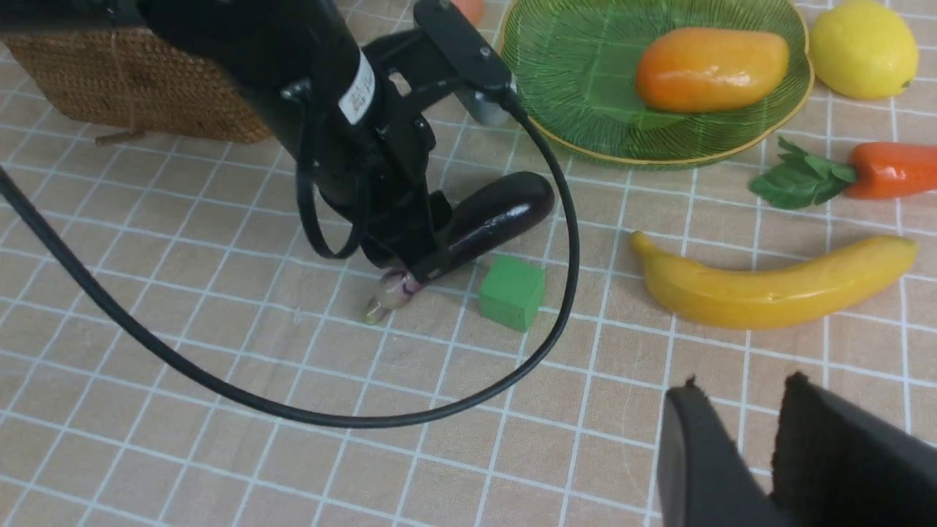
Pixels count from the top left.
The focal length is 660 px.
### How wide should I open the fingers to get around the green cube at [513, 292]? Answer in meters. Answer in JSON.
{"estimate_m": 0.045}

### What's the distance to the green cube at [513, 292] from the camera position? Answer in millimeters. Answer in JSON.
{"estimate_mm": 436}

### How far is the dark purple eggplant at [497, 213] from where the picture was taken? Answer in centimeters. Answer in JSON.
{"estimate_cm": 47.3}

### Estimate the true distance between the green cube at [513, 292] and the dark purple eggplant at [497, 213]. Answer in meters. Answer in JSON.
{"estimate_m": 0.067}

